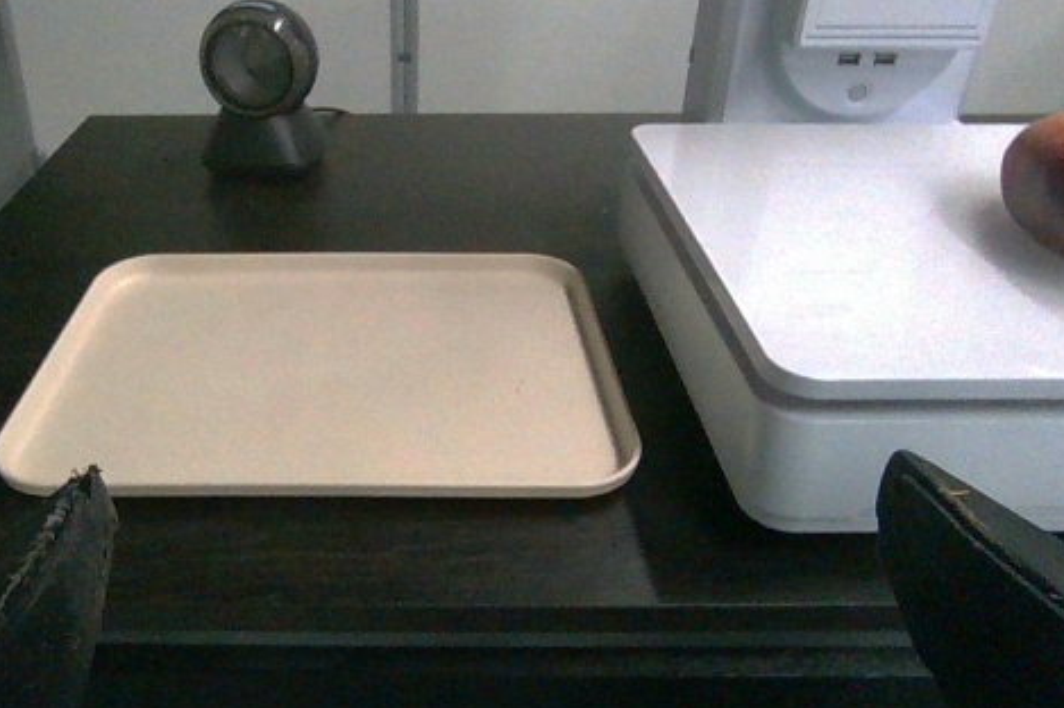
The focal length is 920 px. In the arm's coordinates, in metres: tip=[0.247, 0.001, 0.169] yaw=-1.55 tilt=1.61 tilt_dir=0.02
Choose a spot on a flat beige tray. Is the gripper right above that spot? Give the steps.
Flat beige tray: pixel (316, 371)
Spot straight below the gripper: below the picture
Error right in the picture: about -0.054 m
Error up in the picture: about 0.345 m
Picture right, in the arm's axes = (cos(yaw), sin(yaw)) = (cos(-1.55), sin(-1.55)) = (0.021, -1.000)
Picture up, in the arm's axes = (-sin(yaw), cos(yaw)) = (1.000, 0.021)
Move = error right * picture right + error up * picture up = -0.054 * (0.021, -1.000) + 0.345 * (1.000, 0.021) = (0.344, 0.061) m
New position = tip + move = (0.247, 0.001) + (0.344, 0.061) = (0.591, 0.062) m
Length of the move = sqrt(0.344^2 + 0.061^2) = 0.349 m
Lined up (within 0.02 m)? 0.349 >= 0.02, so no
